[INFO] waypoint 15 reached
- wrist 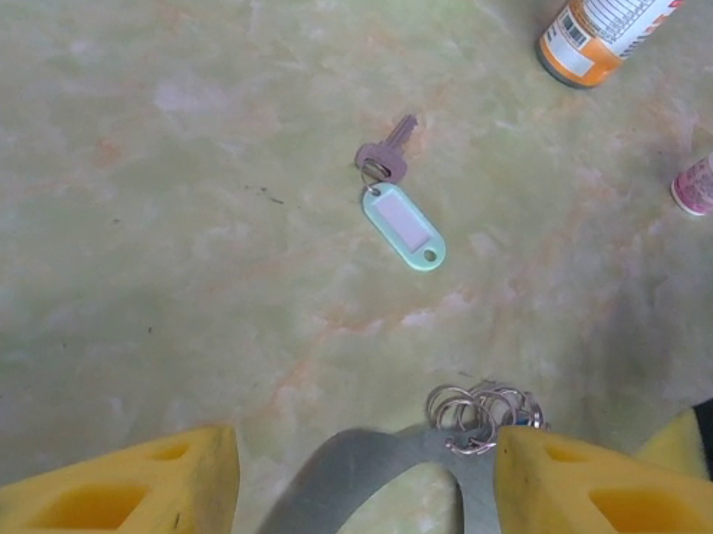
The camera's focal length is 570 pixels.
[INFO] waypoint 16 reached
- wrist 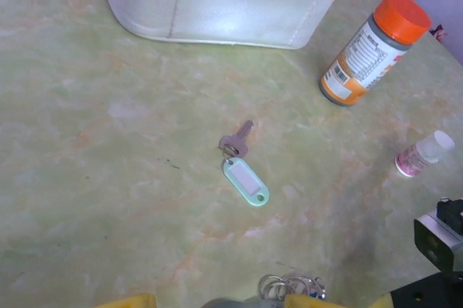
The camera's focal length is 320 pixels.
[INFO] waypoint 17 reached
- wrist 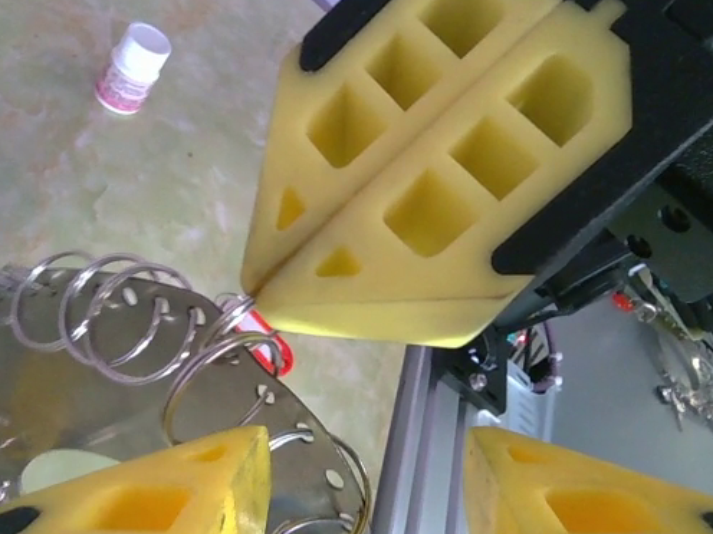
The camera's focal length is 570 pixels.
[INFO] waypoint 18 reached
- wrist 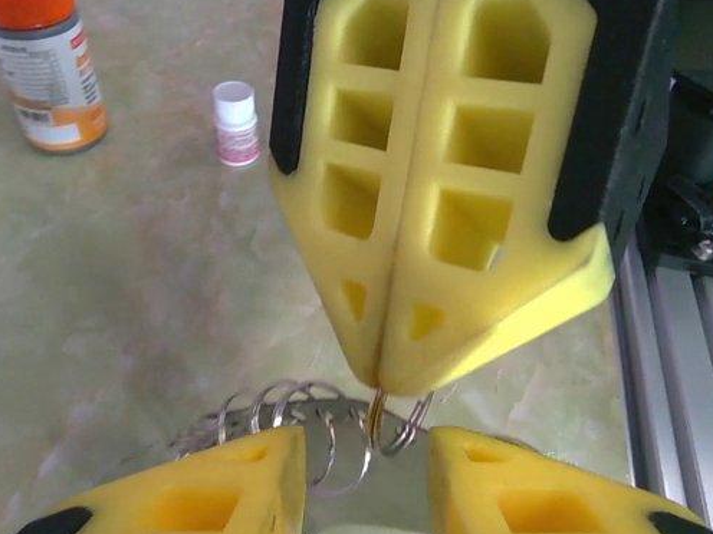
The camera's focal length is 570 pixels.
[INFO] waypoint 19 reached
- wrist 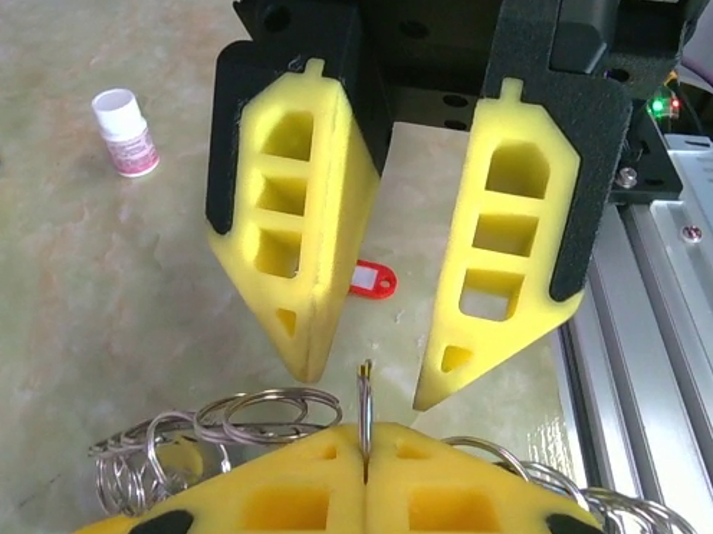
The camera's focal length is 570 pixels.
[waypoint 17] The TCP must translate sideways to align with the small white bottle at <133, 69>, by 13.7 centimetres to the left.
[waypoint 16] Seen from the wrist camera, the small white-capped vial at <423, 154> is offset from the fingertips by 21.0 centimetres to the right.
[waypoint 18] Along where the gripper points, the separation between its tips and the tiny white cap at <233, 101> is 28.3 centimetres.
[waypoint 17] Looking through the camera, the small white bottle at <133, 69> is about 32.4 centimetres away.
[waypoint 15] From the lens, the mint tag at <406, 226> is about 26.6 centimetres away.
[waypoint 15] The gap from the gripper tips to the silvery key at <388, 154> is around 20.6 centimetres.
